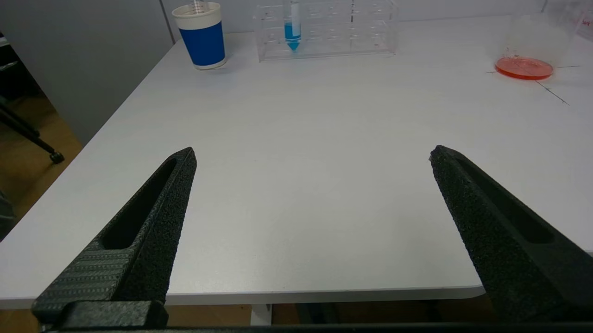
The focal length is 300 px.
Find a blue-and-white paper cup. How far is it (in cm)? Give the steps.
Position in the image: (200, 26)
Edges: (183, 38), (222, 34)
Apparent span = √((222 - 183)² + (38 - 34)²) = 39 px
Actual span ≈ 6.4 cm
Depth = focal length × actual span / apparent span = 300 × 6.4 / 39 = 49.2 cm
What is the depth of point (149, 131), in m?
0.386
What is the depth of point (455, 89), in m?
0.406
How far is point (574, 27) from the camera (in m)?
0.386
